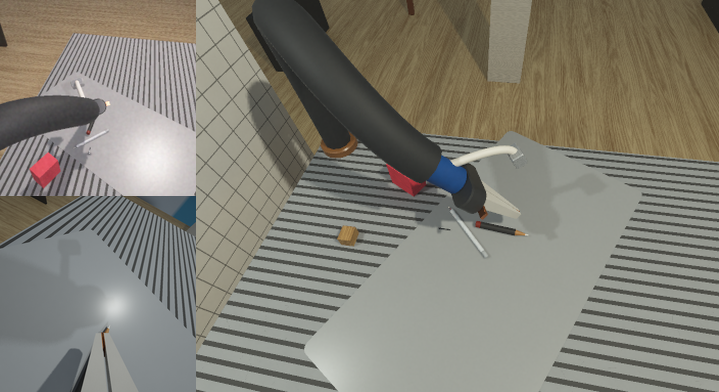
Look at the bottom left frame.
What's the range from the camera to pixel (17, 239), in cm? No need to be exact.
20 centimeters.

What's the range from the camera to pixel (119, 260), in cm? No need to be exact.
25 centimeters.

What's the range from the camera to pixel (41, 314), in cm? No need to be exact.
15 centimeters.

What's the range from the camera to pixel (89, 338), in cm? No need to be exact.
15 centimeters.

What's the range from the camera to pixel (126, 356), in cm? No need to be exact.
16 centimeters.

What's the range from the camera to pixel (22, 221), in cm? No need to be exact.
128 centimeters.

